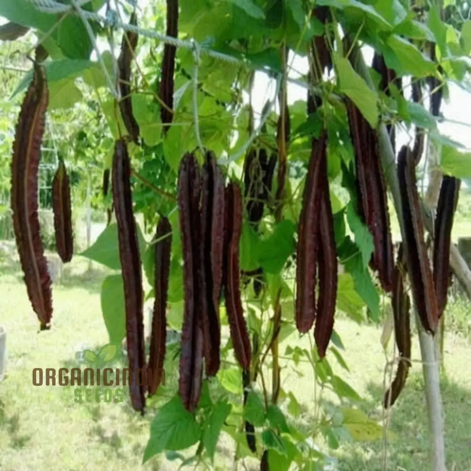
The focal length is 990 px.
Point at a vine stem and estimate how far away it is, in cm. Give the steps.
Pixel: (152, 186)
Edge pixels: (131, 172), (175, 200)
Span in pixels = sqrt((175 - 131)**2 + (200 - 172)**2) = 52 px
Real span ~ 4.3 cm
Distance = focal length * real span / span in pixels = 990 * 4.3 / 52 = 81.9 cm
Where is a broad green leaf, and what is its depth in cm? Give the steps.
Pixel: (60, 71)
Edge pixels: (13, 92), (97, 62)
Span in pixels = sqrt((97 - 13)**2 + (92 - 62)**2) = 89 px
Real span ~ 6.2 cm
Distance = focal length * real span / span in pixels = 990 * 6.2 / 89 = 69.0 cm
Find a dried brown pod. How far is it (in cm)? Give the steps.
Pixel: (130, 273)
Edge pixels: (119, 139), (142, 410)
Span in pixels = sqrt((142 - 119)**2 + (410 - 139)**2) = 272 px
Real span ~ 19.2 cm
Distance = focal length * real span / span in pixels = 990 * 19.2 / 272 = 69.9 cm
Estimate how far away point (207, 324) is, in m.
0.695
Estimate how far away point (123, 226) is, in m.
0.692
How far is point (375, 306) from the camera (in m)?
0.809
